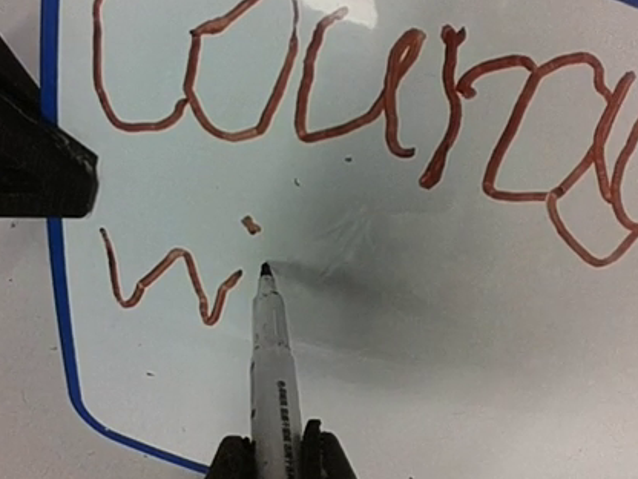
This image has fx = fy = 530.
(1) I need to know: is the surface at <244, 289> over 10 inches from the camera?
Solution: Nope.
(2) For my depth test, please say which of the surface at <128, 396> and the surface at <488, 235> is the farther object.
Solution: The surface at <128, 396>.
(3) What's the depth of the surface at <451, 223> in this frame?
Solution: 5.2 inches.
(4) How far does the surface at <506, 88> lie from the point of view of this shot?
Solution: 4.5 inches.
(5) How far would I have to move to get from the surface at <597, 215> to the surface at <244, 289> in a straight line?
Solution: 4.0 inches.
